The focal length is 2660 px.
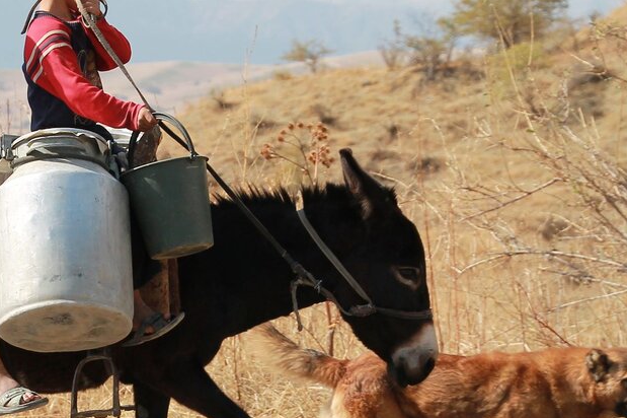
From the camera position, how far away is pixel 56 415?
19.7m

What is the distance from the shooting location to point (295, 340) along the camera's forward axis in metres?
20.8

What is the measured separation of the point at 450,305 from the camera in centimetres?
2178

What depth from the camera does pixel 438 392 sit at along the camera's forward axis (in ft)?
51.3

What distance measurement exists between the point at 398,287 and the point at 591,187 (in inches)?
260

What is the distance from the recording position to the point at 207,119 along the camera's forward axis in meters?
71.4

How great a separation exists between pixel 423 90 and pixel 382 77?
4365 millimetres

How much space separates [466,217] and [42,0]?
282 inches

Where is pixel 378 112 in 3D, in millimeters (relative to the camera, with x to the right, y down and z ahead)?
(1652, -2468, 68046)

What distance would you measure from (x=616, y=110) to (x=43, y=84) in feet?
150

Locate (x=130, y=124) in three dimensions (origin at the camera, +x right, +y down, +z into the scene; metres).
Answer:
(-0.79, -0.37, 11.49)

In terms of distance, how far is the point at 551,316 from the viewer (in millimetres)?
21500

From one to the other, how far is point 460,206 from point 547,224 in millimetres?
20903

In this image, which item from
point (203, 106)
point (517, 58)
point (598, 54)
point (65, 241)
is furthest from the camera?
point (203, 106)

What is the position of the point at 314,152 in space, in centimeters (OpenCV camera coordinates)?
(1, -42, 1999)

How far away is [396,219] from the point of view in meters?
12.7

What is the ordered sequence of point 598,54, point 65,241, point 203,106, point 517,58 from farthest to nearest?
1. point 203,106
2. point 517,58
3. point 598,54
4. point 65,241

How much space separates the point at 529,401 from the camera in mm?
15415

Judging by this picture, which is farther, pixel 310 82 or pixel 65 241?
pixel 310 82

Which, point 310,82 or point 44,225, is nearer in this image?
point 44,225

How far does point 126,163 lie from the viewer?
12.2 metres

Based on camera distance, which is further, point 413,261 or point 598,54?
point 598,54

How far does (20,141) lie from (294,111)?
196 ft
